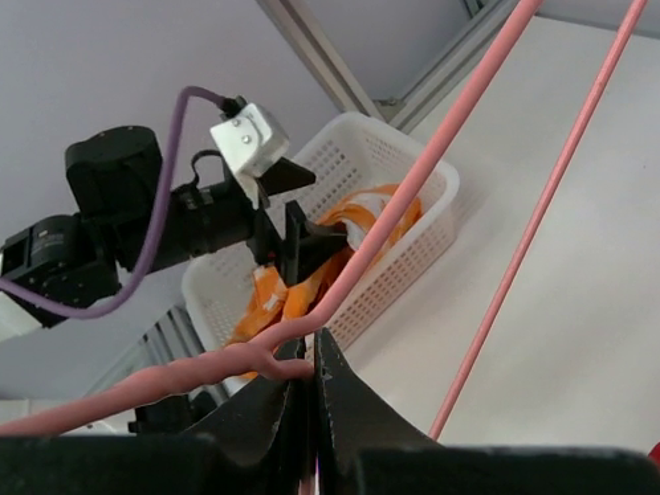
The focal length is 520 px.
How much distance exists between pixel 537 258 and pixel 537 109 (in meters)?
0.230

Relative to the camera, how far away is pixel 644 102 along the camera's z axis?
60.7 centimetres

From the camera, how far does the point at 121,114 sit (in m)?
0.694

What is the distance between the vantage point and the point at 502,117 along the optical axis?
0.716 metres

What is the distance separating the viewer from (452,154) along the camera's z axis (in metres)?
0.728

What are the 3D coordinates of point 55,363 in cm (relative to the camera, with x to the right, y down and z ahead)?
(-45.0, 19.0, 83.0)

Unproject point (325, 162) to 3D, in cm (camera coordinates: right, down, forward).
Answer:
(-0.7, -12.2, 74.9)

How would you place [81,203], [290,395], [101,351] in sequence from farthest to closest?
[101,351] > [81,203] > [290,395]

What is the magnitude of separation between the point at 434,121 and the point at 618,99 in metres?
0.245

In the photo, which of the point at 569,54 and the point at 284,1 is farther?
the point at 569,54

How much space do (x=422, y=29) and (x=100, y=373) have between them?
80.1 centimetres

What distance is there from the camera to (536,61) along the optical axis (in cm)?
74.0

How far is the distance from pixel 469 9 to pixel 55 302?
80.4 centimetres

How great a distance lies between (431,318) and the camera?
606 millimetres

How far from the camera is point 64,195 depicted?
2.310 feet

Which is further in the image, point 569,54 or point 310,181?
point 569,54

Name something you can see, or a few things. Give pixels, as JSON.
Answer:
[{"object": "hanger", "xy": [427, 170]}]

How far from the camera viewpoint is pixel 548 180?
2.033 ft
